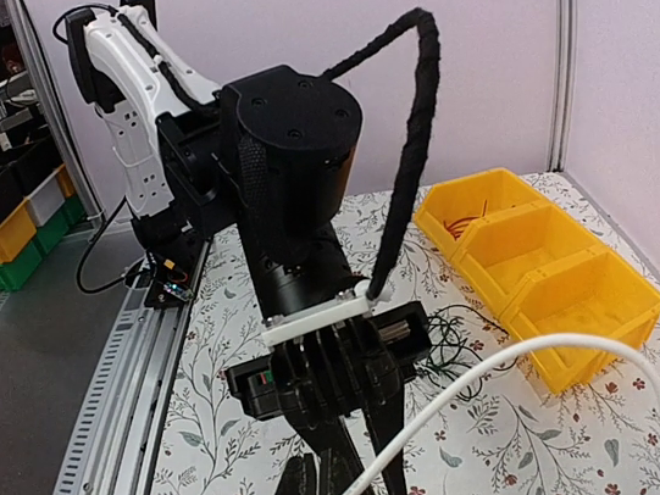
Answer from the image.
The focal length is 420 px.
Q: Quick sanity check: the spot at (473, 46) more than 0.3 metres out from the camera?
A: yes
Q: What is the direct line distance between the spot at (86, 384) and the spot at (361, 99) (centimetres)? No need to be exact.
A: ~67 centimetres
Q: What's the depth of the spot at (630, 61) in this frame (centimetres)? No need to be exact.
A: I'd estimate 51 centimetres.
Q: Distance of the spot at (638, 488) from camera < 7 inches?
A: no
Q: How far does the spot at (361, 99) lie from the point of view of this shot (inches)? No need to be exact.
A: 29 inches, roughly.
